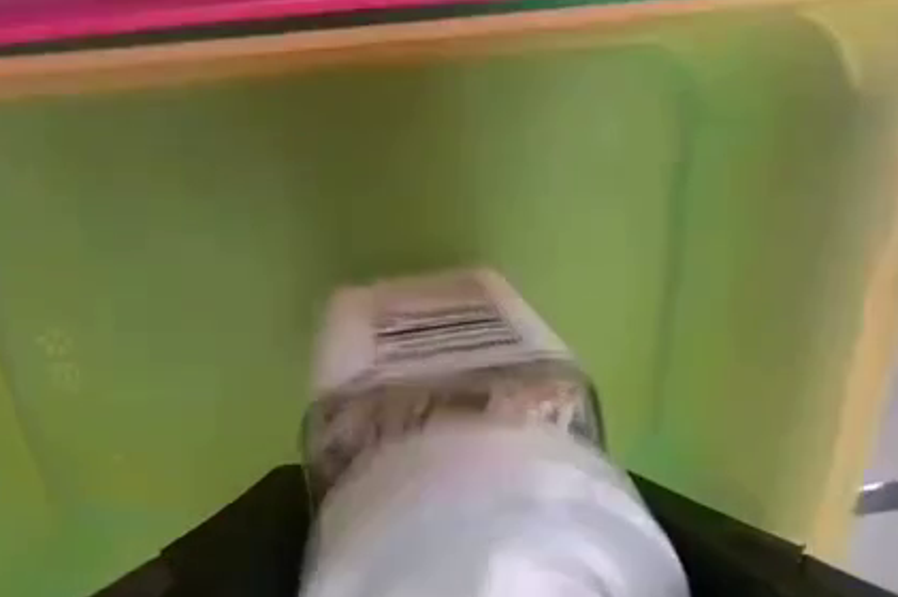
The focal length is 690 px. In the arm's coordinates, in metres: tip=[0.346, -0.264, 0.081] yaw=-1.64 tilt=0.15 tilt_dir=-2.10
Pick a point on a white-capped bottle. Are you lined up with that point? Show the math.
White-capped bottle: pixel (455, 397)
Spot straight below the gripper: (457, 497)
Gap right in the image ≈ -0.004 m
Gap up in the image ≈ 0.024 m
Image right, in the arm's axes = (cos(yaw), sin(yaw)) = (cos(-1.64), sin(-1.64)) = (-0.069, -0.998)
Image up, in the arm's axes = (-sin(yaw), cos(yaw)) = (0.998, -0.069)
Move = gap right × image right + gap up × image up = -0.004 × (-0.069, -0.998) + 0.024 × (0.998, -0.069) = (0.024, 0.002) m
New position = tip + move = (0.346, -0.264) + (0.024, 0.002) = (0.370, -0.262) m
Length of the move = √(0.024² + 0.002²) = 0.024 m
Lined up (within 0.02 m)? 0.024 ≥ 0.02, so no
